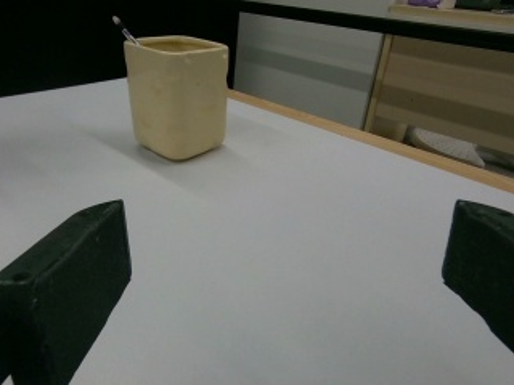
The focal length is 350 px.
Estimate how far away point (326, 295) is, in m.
0.219
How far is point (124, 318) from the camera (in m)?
0.194
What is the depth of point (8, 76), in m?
0.872
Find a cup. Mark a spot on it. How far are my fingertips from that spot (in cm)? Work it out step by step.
Where the fingertips would meet: pixel (282, 212), depth ≈ 11.2 cm
Cup: pixel (177, 92), depth ≈ 32.1 cm
Forward = object depth - fingertip depth = 32.1 - 11.2 = 20.9 cm
Right of the fingertips ≈ -8.0 cm
Down from the fingertips ≈ -9.9 cm
Straight-line distance = sqrt(forward^2 + right^2 + down^2) = sqrt(20.9^2 + (-8.0)^2 + (-9.9)^2) = 24.5 cm
